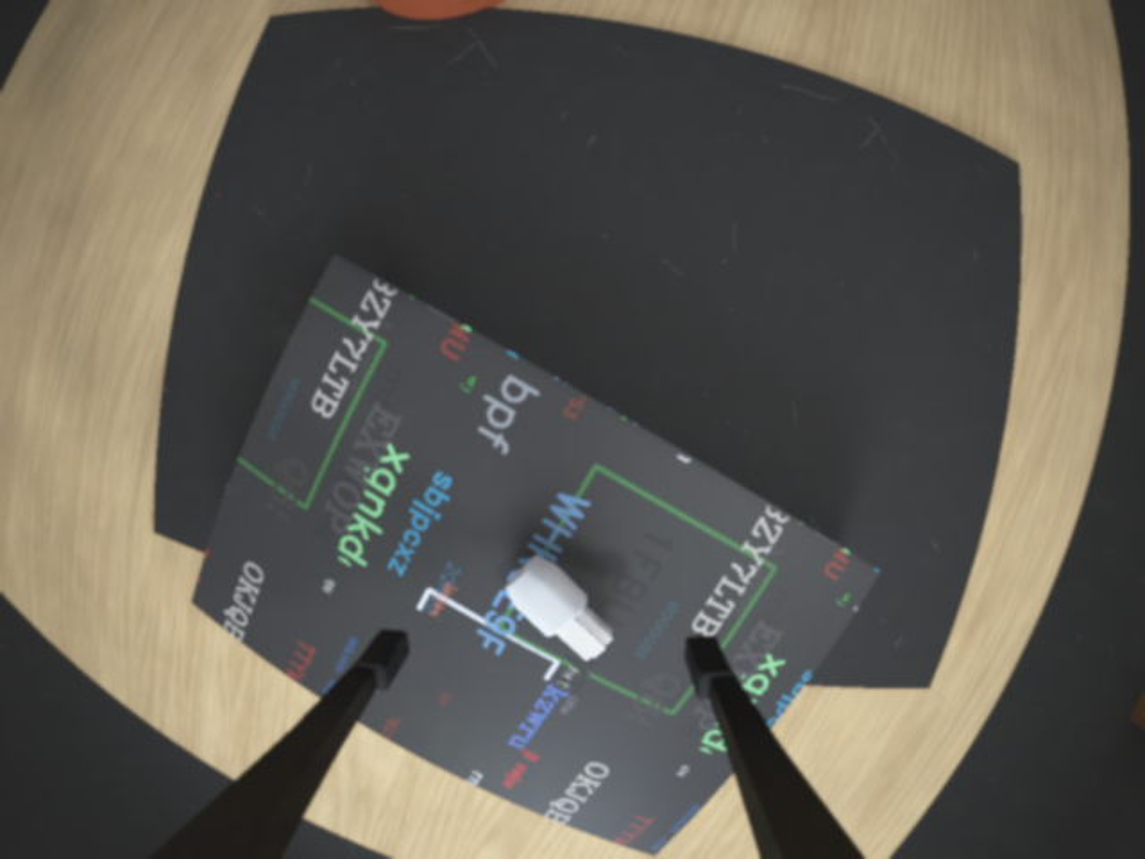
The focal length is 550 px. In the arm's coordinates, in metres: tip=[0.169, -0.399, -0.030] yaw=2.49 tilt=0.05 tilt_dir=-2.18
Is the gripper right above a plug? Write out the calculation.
Plug: pixel (557, 607)
Going straight down, the gripper lands at: (552, 602)
Gap right in the image ≈ 0.001 m
Gap up in the image ≈ -0.002 m
Image right, in the arm's axes = (cos(yaw), sin(yaw)) = (cos(2.49), sin(2.49)) = (-0.795, 0.606)
Image up, in the arm's axes = (-sin(yaw), cos(yaw)) = (-0.606, -0.795)
Move = gap right × image right + gap up × image up = 0.001 × (-0.795, 0.606) + (-0.002) × (-0.606, -0.795) = (0.000, 0.002) m
New position = tip + move = (0.169, -0.399) + (0.000, 0.002) = (0.169, -0.397) m
Length of the move = √(0.000² + 0.002²) = 0.002 m
Lined up (within 0.02 m)? 0.002 < 0.02, so yes
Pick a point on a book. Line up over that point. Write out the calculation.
Book: pixel (458, 498)
Going straight down, the gripper lands at: (552, 602)
Gap right in the image ≈ -0.032 m
Gap up in the image ≈ 0.030 m
Image right, in the arm's axes = (cos(yaw), sin(yaw)) = (cos(2.49), sin(2.49)) = (-0.795, 0.606)
Image up, in the arm's axes = (-sin(yaw), cos(yaw)) = (-0.606, -0.795)
Move = gap right × image right + gap up × image up = -0.032 × (-0.795, 0.606) + 0.030 × (-0.606, -0.795) = (0.007, -0.043) m
New position = tip + move = (0.169, -0.399) + (0.007, -0.043) = (0.176, -0.442) m
Length of the move = √(0.007² + (-0.043)²) = 0.044 m
Lined up to begin with (within 0.02 m)? 0.044 ≥ 0.02, so no
